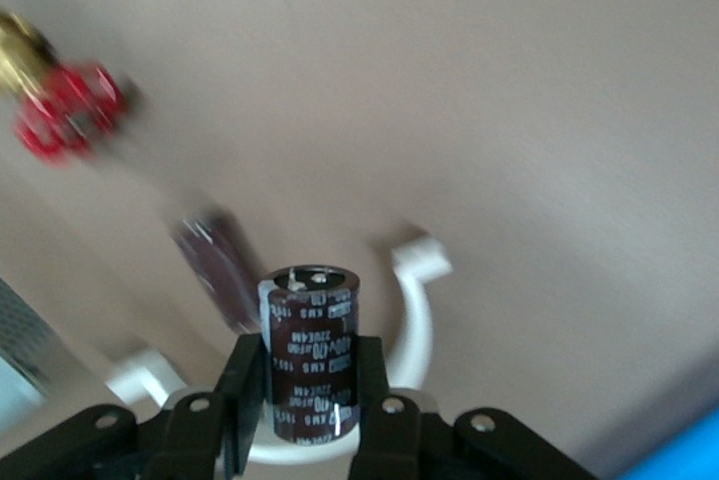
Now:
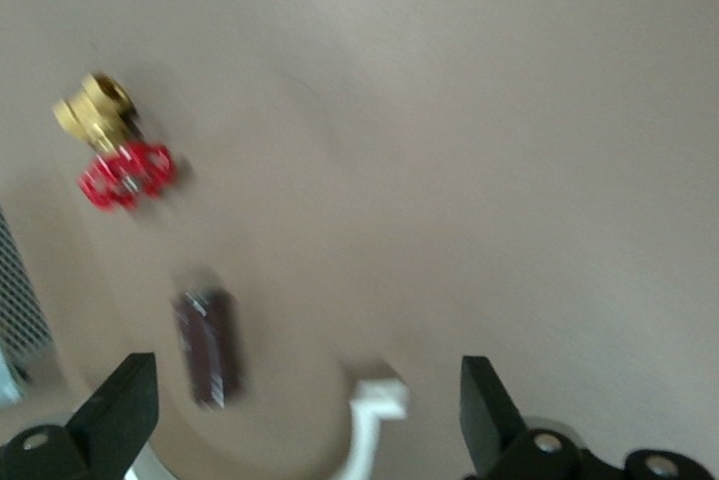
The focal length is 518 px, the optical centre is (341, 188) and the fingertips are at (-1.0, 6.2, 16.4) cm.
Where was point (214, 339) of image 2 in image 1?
[230, 260]
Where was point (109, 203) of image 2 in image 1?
[59, 153]
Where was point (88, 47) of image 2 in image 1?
out of view
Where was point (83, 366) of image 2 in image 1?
[94, 340]
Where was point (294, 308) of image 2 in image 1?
[302, 201]
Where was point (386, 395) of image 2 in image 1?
[423, 254]
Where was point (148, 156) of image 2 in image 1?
[84, 85]
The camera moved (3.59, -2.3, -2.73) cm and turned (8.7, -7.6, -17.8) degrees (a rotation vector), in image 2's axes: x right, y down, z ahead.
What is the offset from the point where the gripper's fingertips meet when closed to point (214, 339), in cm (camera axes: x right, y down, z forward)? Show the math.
Match in image 1: (230, 260)
Lens distortion: small
Corrected for the turn = (230, 260) rotated by (-8.7, 7.6, 17.8) degrees = (268, 311)
Shift in x = 268 − 214 = 54 px
Pixels from centre = 268 − 341 = -73 px
Depth = (focal length × move right − pixels from centre × move ahead) / shift = (518 × 3.59 − (-73) × (-2.73)) / 54 = (1859.62 − 199.29) / 54 = 1660.33 / 54 = 30.7 cm
Right of the camera = (x − centre x) × depth / focal length = (214 − 341) × 30.7 / 518 = -7.5 cm
Down from the camera = (y − centre y) × depth / focal length = (339 − 188) × 30.7 / 518 = 8.9 cm
Offset = (right, down, depth) − fingertips = (-7.5, 8.9, 30.7) − (-1.0, 6.2, 16.4) = (-6.5, 2.7, 14.3) cm
Would the fingertips close on that exact spot? no
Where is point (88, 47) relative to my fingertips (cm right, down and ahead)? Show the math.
Match in image 1: out of view, so can't triangulate
Depth by eye ≈ 31.3 cm
Right of the camera = (x − centre x) × depth / focal length = (88 − 341) × 31.3 / 518 = -15.3 cm
Down from the camera = (y − centre y) × depth / focal length = (47 − 188) × 31.3 / 518 = -8.5 cm
Offset = (right, down, depth) − fingertips = (-15.3, -8.5, 31.3) − (-1.0, 6.2, 16.4) = (-14.3, -14.7, 14.9) cm
Would the fingertips close on that exact spot? no
